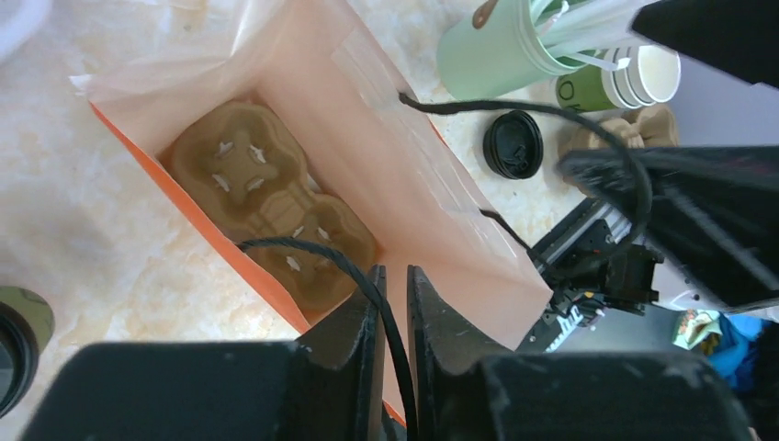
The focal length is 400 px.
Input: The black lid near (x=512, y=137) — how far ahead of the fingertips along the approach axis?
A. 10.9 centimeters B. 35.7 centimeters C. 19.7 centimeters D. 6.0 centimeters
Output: B. 35.7 centimeters
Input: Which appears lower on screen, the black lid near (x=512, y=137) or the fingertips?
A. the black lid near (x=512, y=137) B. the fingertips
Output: B. the fingertips
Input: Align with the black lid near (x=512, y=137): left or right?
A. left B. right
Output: B. right
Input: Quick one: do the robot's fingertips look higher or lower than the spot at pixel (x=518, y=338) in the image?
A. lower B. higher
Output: B. higher
